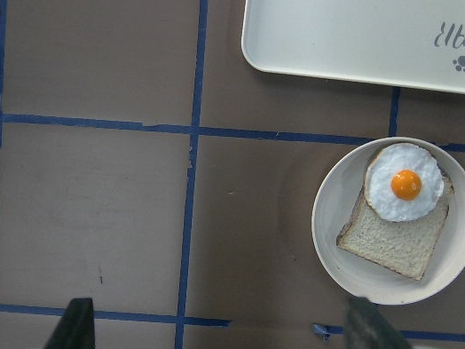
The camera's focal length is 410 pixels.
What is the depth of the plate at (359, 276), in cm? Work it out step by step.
Physical size ≈ 19.8 cm
Edge pixels: (388, 138), (388, 304)
Size in pixels = 304 − 138 = 166 px
Depth = focal length × physical size ÷ size in pixels = 410 × 19.8 ÷ 166 = 48.9 cm
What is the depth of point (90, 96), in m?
0.502
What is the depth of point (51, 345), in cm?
11.4
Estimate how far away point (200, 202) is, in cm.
50.9
